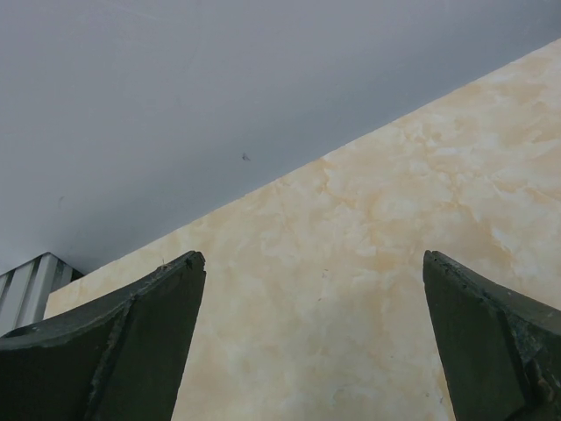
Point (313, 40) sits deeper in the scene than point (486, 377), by 0.193 m.
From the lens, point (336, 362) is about 0.197 m away.
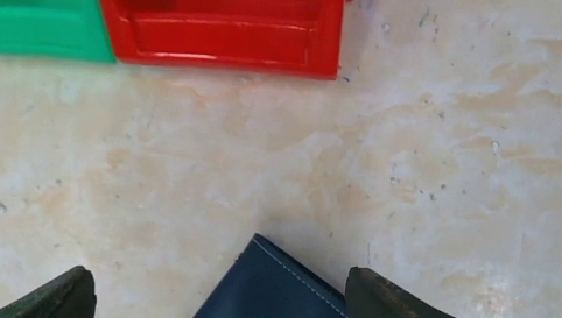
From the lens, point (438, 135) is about 0.269 m away.
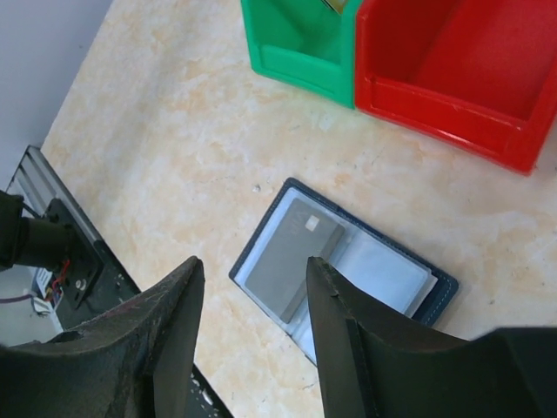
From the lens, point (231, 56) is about 0.416 m away.
